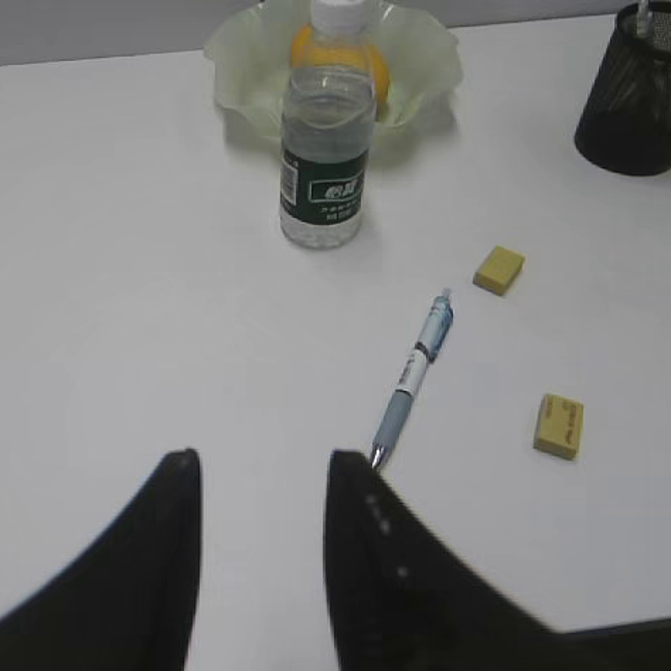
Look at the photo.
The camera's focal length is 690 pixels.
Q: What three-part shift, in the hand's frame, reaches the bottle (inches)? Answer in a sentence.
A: The TCP reaches the bottle after a tool-frame translation of 1.8 inches right, 1.7 inches up and 13.3 inches forward.
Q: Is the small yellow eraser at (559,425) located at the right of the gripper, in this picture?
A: yep
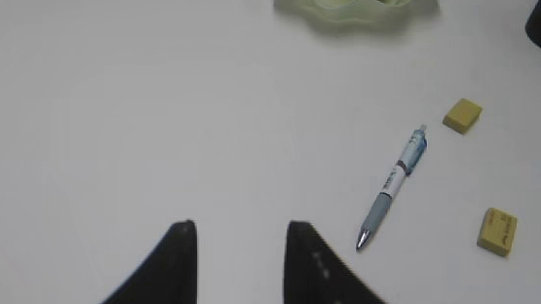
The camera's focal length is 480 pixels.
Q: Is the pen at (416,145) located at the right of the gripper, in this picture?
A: yep
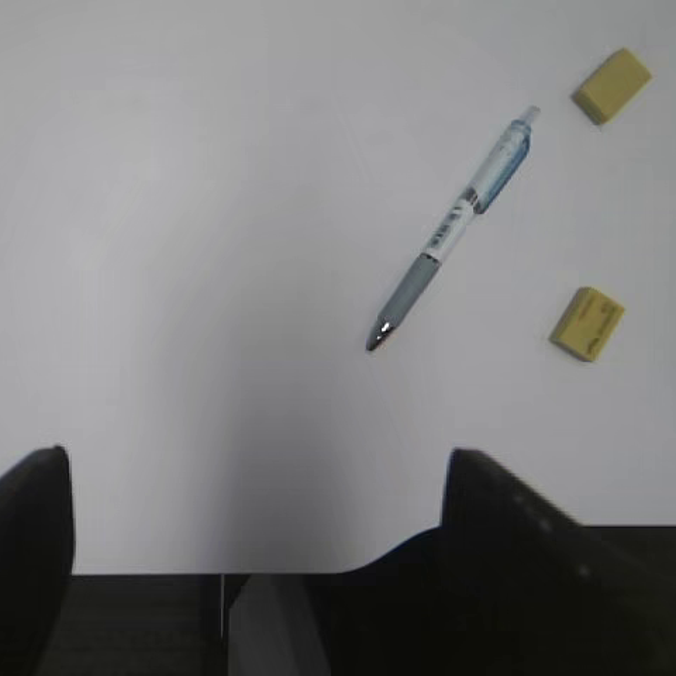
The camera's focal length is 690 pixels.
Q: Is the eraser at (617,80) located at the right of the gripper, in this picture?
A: yep
